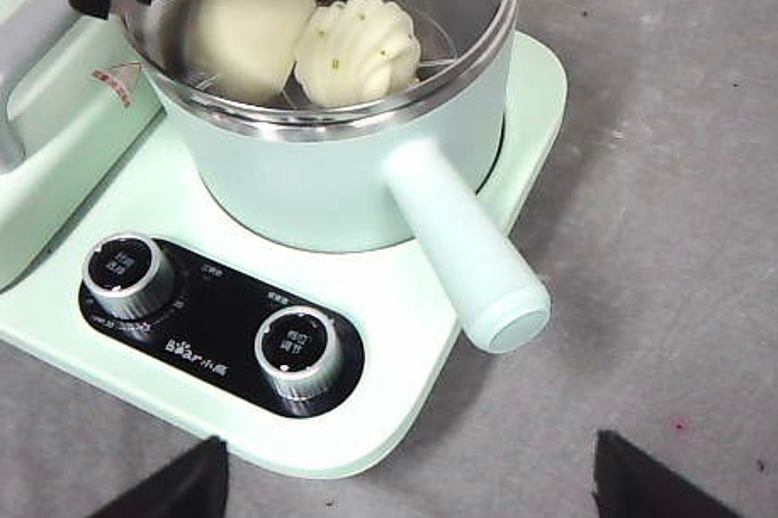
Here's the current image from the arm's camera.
**Does the smooth rounded block bun @ x=247, y=28 appear somewhere other than left of the photo's centre?**
no

**When the smooth rounded block bun @ x=247, y=28 is dragged toward the photo's centre, which side of it trails, right or left?**
left

